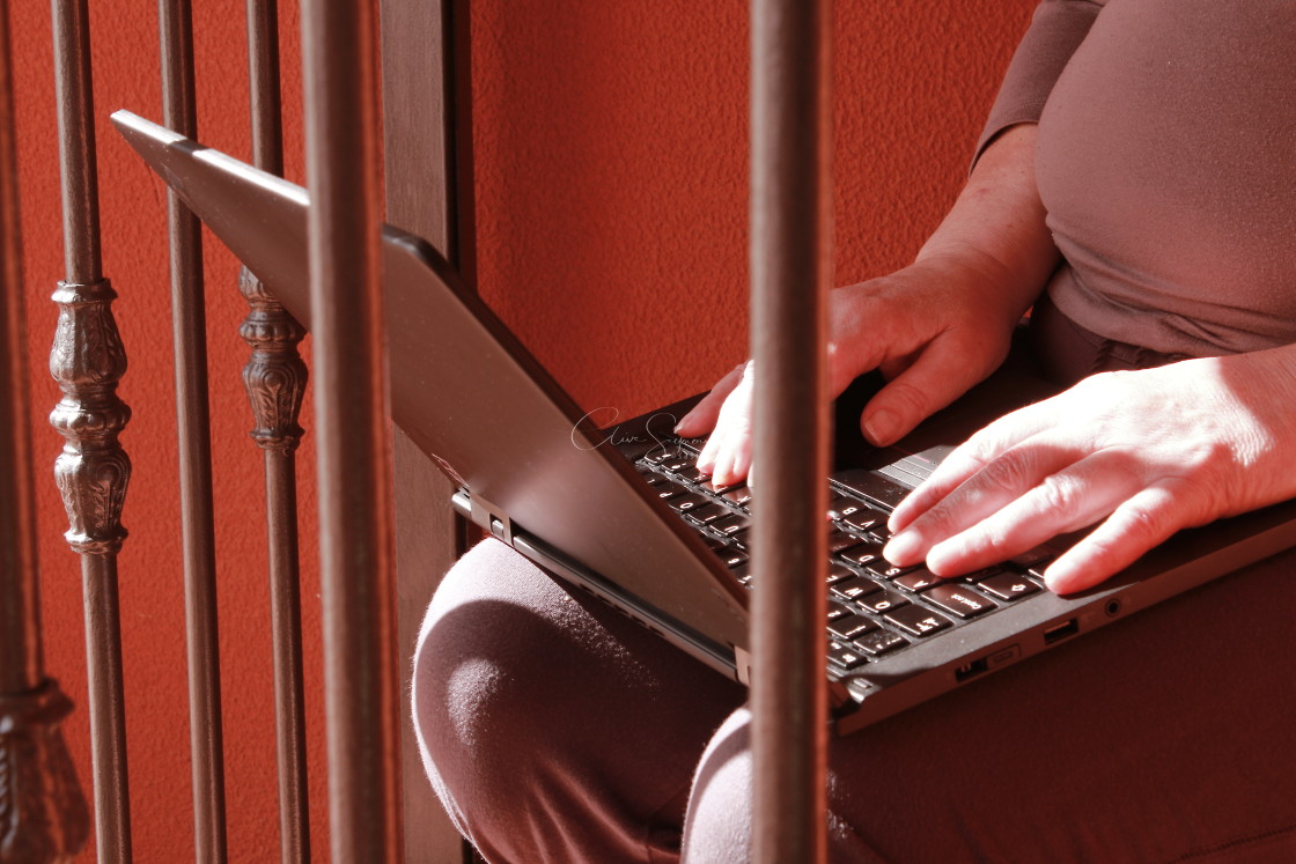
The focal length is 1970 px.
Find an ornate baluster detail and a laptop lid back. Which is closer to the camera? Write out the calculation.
Ornate baluster detail: pixel (90, 416), depth ≈ 99.8 cm
Laptop lid back: pixel (471, 397), depth ≈ 75.7 cm
Compare the depths: 75.7 < 99.8
Answer: laptop lid back
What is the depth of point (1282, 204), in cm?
89.4
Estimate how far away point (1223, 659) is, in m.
0.776
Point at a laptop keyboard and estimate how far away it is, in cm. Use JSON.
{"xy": [853, 563], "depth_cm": 84.5}
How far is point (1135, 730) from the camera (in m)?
0.757
